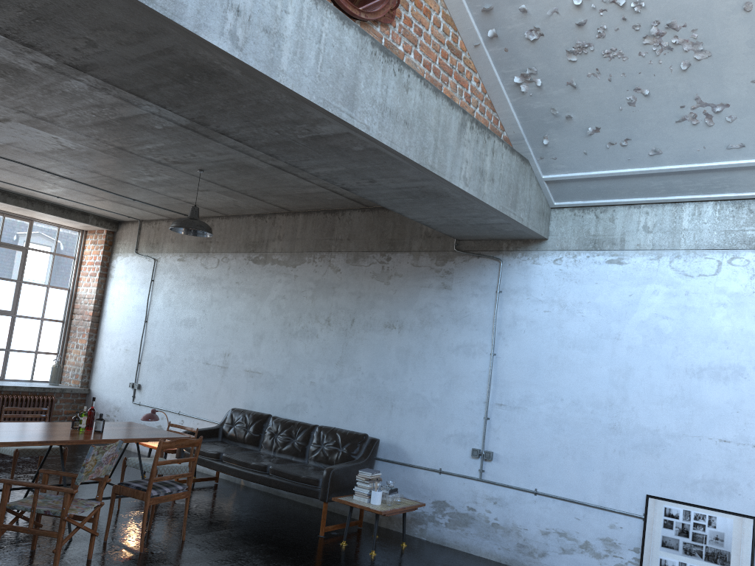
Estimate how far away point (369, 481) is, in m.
6.942
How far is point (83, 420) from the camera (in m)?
6.426
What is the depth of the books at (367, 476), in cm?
696.8
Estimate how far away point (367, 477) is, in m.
6.937
